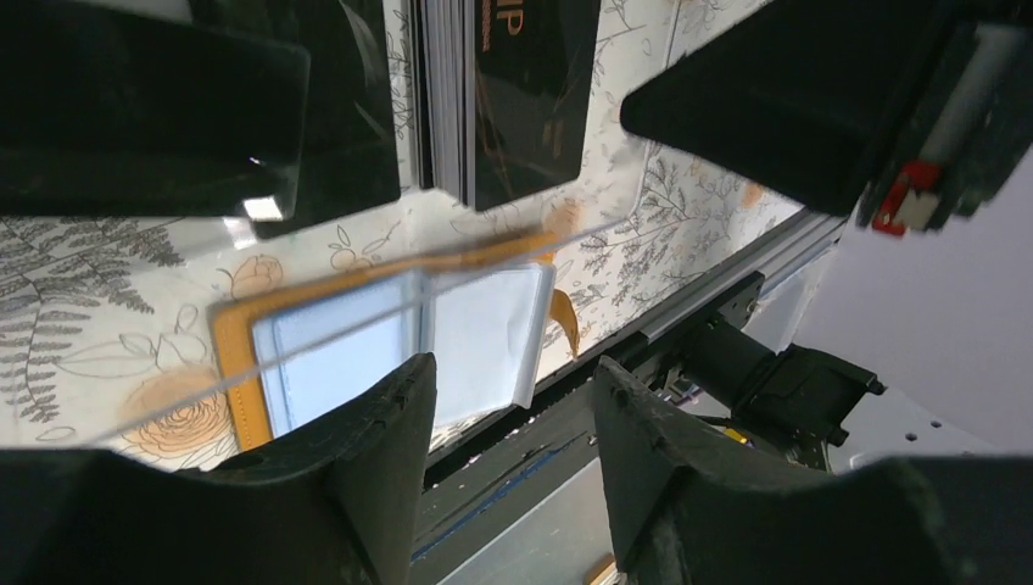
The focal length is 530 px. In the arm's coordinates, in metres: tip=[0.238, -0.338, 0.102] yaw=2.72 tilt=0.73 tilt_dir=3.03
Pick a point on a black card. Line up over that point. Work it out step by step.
Black card: pixel (536, 33)
Spot straight below the gripper: (360, 235)
Gap right in the image ~ 0.054 m
Gap up in the image ~ 0.071 m
Image right, in the arm's axes = (cos(yaw), sin(yaw)) = (cos(2.72), sin(2.72)) = (-0.912, 0.409)
Image up, in the arm's axes = (-sin(yaw), cos(yaw)) = (-0.409, -0.912)
Move = gap right * image right + gap up * image up = 0.054 * (-0.912, 0.409) + 0.071 * (-0.409, -0.912) = (-0.078, -0.043) m
New position = tip + move = (0.238, -0.338) + (-0.078, -0.043) = (0.160, -0.381) m
Distance to move = sqrt((-0.078)**2 + (-0.043)**2) = 0.089 m
Lined up before moving (within 0.02 m)? 0.089 >= 0.02, so no
